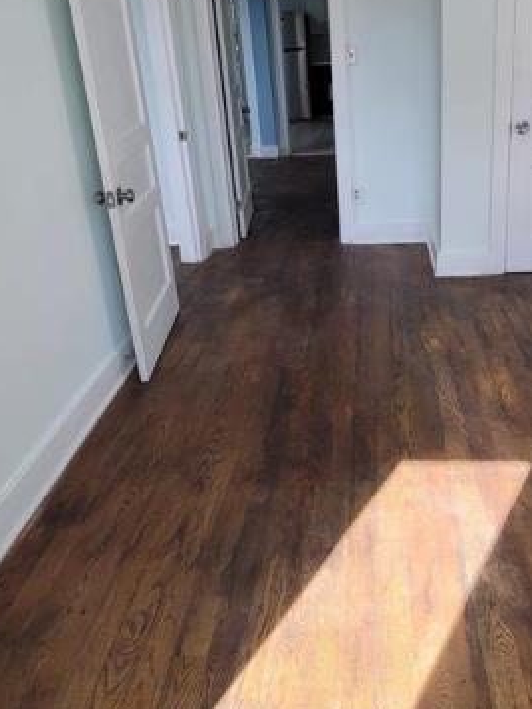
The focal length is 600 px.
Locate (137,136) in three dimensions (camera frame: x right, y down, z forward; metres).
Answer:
(-0.59, -1.03, 2.64)

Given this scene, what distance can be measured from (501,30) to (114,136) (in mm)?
1985

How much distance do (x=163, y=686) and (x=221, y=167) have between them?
3113 mm

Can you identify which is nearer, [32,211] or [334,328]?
[32,211]

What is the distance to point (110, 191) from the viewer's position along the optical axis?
2304 mm

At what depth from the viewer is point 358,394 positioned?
2.53 m

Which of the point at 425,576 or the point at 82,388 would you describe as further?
the point at 82,388

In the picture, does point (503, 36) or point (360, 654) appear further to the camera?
point (503, 36)

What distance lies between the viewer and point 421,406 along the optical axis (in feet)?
7.91

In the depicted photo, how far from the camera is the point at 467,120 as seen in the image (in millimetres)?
2932

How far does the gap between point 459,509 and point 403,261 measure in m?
2.02

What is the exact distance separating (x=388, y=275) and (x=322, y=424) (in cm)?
143

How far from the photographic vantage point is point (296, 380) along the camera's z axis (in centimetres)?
268

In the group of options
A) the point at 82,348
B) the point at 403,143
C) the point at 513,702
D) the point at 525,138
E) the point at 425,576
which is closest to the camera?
the point at 513,702

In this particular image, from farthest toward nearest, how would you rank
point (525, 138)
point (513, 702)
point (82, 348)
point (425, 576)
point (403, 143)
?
1. point (403, 143)
2. point (525, 138)
3. point (82, 348)
4. point (425, 576)
5. point (513, 702)

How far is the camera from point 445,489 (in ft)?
6.68

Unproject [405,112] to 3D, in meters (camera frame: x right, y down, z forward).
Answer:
(0.89, -1.55, 3.49)

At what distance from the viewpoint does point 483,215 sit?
3198 millimetres

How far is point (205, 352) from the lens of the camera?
2972 mm

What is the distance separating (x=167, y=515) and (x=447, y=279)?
6.82 feet

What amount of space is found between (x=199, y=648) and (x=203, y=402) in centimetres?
106

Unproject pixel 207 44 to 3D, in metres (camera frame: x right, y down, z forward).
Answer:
(-0.38, -2.02, 3.55)

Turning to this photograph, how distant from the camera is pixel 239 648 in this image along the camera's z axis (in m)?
1.69
